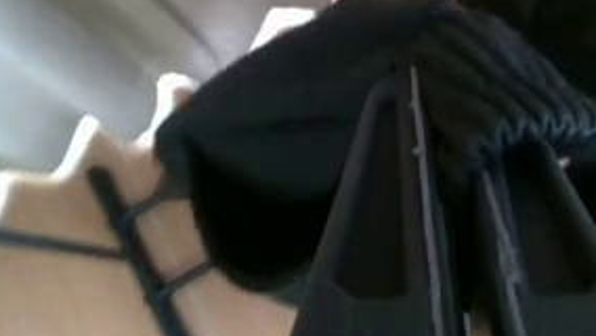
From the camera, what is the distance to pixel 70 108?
135.1 cm

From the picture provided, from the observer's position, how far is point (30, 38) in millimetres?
1101

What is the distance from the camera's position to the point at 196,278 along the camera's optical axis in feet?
4.517

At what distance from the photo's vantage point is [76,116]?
53.87 inches

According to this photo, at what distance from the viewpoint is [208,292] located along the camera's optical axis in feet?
4.482

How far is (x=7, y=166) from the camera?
4.713 ft

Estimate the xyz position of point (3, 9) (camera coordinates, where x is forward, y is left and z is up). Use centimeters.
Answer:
(102.5, 41.5, 22.8)

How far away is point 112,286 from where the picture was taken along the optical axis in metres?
1.420

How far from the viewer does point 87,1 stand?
1.105 meters

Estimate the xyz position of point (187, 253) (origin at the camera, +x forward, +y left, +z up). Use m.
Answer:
(1.386, 0.206, -0.163)

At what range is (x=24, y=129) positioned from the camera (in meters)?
1.328

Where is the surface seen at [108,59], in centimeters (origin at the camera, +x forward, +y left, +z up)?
(126.3, 33.1, 19.4)
